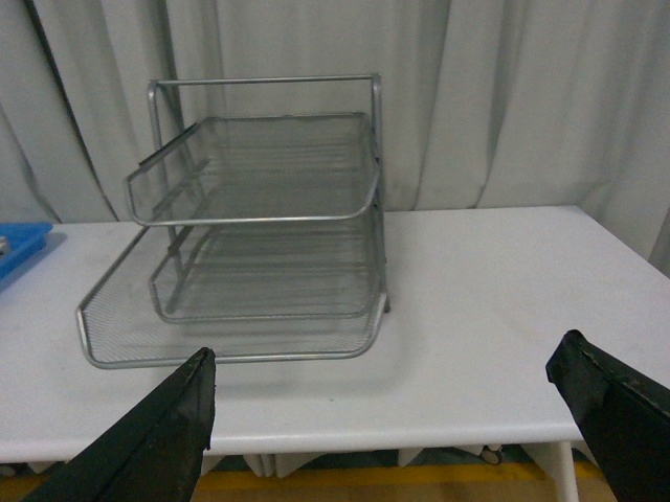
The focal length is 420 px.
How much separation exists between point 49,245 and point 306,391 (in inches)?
20.76

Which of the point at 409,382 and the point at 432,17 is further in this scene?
the point at 432,17

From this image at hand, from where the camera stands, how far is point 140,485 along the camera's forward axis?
0.224ft

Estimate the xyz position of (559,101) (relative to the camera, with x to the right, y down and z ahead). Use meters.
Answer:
(0.345, -0.238, 0.636)

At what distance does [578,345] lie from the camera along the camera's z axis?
0.091m

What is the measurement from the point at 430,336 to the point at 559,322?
0.518 feet

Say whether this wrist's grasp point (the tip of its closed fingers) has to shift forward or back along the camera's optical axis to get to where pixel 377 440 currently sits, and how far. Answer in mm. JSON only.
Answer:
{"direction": "forward", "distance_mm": 263}

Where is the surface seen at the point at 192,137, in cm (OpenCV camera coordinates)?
(-21.1, -17.5, 61.2)

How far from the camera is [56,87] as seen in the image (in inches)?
23.61

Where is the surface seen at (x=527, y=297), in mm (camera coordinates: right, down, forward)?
(245, 53, 531)

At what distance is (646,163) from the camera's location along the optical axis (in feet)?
2.176

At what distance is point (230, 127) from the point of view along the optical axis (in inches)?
25.43

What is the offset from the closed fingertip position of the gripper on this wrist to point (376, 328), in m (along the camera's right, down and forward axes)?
(0.024, 0.035, 0.227)

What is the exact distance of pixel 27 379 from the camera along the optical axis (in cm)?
43.2

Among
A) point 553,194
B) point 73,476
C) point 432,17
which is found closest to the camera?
point 73,476

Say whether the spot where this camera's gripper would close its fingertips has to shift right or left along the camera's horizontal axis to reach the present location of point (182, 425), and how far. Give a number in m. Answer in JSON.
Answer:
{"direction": "left", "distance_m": 0.038}

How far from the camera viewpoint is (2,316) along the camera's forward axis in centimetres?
52.2

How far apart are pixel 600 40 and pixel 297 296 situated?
1.804 ft

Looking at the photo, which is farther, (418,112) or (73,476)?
(418,112)

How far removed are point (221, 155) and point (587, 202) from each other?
63.8cm

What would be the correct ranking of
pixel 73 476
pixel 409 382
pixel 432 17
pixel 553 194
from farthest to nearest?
pixel 553 194 → pixel 432 17 → pixel 409 382 → pixel 73 476

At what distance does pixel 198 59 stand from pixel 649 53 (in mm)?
640

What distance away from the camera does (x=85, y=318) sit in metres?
0.338

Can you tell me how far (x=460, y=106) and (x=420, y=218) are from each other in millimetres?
190

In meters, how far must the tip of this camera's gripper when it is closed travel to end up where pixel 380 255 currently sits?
0.290

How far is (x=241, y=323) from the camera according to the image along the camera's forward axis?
0.490m
